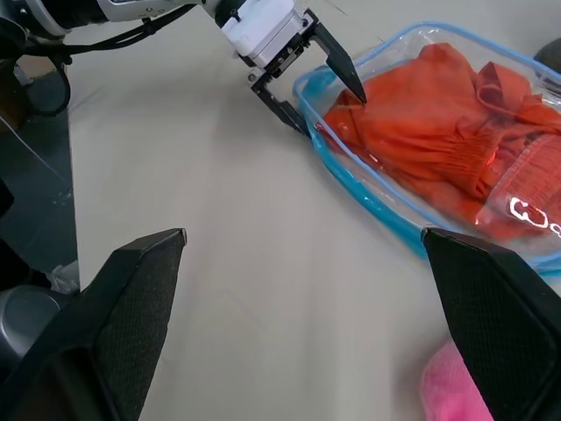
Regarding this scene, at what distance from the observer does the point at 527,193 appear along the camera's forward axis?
0.779 ft

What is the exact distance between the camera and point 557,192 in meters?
0.234

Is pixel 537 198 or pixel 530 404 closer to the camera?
pixel 530 404

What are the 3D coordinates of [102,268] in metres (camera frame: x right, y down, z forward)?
(-0.035, 0.012, 0.069)

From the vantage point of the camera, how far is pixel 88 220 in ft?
1.033

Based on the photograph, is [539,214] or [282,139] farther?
[282,139]

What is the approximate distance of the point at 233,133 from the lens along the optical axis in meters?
0.354

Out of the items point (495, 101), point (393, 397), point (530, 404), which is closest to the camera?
point (530, 404)

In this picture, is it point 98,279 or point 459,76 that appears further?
point 459,76

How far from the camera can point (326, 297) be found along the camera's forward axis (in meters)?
0.250

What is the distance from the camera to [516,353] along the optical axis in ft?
0.204

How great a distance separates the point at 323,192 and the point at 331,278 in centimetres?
8.3

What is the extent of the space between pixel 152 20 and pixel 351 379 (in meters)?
0.352

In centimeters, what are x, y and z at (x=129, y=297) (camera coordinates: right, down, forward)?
(-2.8, 1.7, 6.5)

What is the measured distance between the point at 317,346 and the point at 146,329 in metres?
0.179

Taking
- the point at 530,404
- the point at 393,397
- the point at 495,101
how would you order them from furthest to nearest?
1. the point at 495,101
2. the point at 393,397
3. the point at 530,404

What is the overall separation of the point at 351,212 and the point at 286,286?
3.41 inches

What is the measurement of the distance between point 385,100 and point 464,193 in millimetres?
106

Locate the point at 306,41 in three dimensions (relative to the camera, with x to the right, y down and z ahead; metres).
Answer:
(0.024, -0.131, 0.267)

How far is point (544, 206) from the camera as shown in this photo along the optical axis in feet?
0.765

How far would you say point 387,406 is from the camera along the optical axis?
0.202m

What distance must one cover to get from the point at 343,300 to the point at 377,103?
0.174 meters

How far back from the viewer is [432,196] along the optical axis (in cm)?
26.6
